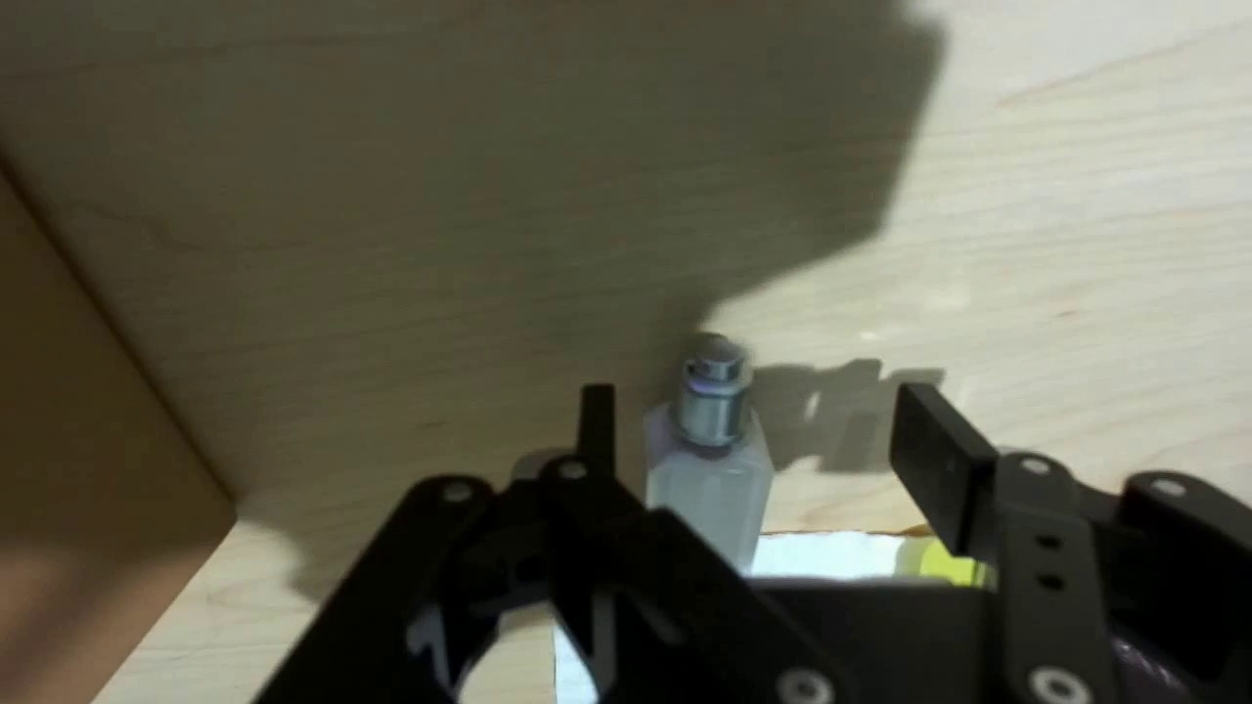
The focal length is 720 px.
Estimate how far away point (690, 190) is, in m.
0.150
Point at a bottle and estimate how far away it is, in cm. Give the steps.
Pixel: (710, 467)
Edges: (646, 455), (768, 454)
Size in pixels = sqrt((768 - 646)**2 + (455 - 454)**2) = 122 px
True size ~ 3.0 cm
Depth = focal length * true size / size in pixels = 720 * 3.0 / 122 = 17.7 cm
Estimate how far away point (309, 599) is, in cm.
23.0
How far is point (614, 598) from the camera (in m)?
0.098
